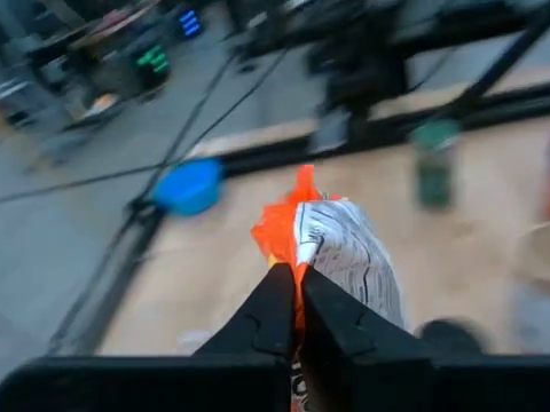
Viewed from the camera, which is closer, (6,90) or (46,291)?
(46,291)

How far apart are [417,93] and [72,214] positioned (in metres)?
2.602

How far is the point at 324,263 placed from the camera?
0.360 ft

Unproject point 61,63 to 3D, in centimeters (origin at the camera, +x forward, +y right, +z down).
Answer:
(374.4, -223.7, -149.5)

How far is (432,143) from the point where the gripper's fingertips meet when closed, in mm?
382

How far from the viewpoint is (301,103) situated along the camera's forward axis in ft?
9.267

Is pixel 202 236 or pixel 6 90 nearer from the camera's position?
pixel 202 236

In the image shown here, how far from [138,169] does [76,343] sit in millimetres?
2614

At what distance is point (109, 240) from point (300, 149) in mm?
1900

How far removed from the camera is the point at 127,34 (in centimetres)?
428.5

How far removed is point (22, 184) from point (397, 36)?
366.9cm

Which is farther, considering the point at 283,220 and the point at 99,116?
the point at 99,116

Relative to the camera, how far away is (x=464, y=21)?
785 millimetres

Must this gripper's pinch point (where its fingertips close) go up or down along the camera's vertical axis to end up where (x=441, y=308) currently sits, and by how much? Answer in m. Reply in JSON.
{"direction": "down", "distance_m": 0.084}

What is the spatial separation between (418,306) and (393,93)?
535 mm

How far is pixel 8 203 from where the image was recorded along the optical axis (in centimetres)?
315.7

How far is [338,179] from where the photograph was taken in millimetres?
610

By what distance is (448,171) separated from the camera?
450 mm

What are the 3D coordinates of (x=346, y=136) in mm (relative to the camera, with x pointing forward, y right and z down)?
(652, 123, -120)

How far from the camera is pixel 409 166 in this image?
582 mm

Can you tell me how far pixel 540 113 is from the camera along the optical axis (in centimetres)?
58.4

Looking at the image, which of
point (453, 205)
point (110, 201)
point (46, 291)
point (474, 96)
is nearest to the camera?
point (453, 205)

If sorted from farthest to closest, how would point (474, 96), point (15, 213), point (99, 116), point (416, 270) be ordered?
point (99, 116) → point (15, 213) → point (474, 96) → point (416, 270)

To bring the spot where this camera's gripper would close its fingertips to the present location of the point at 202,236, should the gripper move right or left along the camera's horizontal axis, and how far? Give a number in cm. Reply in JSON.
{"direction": "left", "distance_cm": 12.2}

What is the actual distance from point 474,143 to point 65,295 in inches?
81.16

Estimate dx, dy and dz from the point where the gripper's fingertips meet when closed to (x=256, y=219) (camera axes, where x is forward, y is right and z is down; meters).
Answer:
(0.478, -0.034, 0.001)

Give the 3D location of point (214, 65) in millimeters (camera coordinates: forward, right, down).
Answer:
(4504, -739, -1713)
